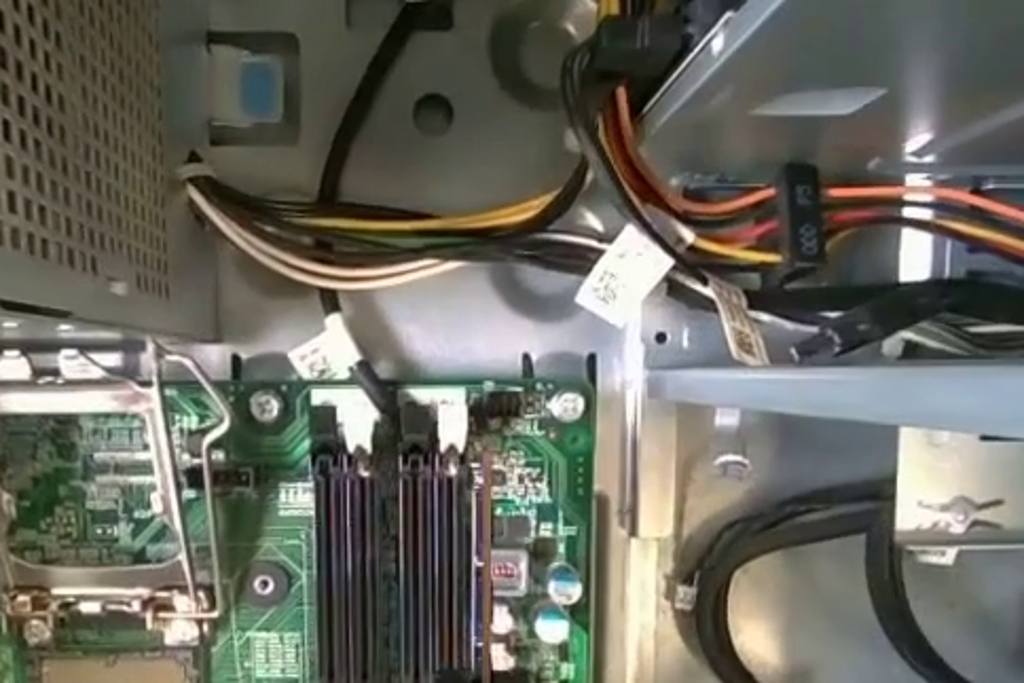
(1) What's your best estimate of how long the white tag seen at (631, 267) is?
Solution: Roughly 1.9 centimeters
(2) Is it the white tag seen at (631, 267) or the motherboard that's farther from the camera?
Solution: The motherboard
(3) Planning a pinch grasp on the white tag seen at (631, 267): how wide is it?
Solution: Roughly 1.3 centimeters
